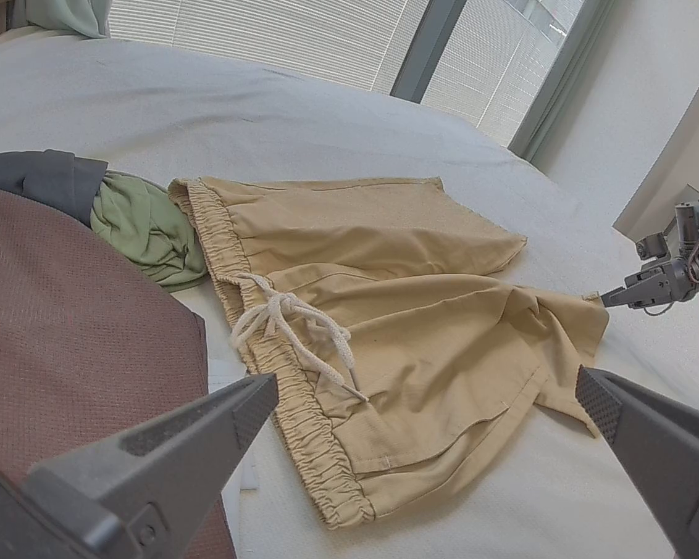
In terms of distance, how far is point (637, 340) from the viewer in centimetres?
39.8

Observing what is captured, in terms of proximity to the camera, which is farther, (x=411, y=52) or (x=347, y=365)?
(x=411, y=52)

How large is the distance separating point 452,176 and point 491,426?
0.580 meters

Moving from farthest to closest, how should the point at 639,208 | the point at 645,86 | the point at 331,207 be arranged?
1. the point at 639,208
2. the point at 645,86
3. the point at 331,207

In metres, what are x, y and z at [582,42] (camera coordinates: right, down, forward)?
(1.293, -1.334, 1.163)

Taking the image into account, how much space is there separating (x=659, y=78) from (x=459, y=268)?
6.314 feet

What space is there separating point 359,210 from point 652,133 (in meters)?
1.909

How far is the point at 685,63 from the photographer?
0.810m

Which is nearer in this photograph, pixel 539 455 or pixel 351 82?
pixel 539 455

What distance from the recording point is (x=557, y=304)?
321 millimetres

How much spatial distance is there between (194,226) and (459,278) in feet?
0.830

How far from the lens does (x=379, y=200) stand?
45.8 cm

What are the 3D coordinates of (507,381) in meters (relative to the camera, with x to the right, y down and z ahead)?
(0.142, 0.101, 0.272)

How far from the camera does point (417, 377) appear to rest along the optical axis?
0.254 metres

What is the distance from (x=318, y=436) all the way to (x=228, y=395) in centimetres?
13.3

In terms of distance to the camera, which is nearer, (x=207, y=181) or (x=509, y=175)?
(x=207, y=181)

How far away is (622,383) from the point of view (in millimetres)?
66

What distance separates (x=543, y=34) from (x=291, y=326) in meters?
2.005

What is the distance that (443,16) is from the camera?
1.003 m

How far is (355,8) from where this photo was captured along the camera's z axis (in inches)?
37.96

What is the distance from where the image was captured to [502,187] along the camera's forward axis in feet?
2.441

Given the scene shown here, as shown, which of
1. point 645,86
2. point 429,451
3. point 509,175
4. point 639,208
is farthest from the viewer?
point 639,208

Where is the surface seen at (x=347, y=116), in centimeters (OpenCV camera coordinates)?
(-1.9, -42.3, 76.9)
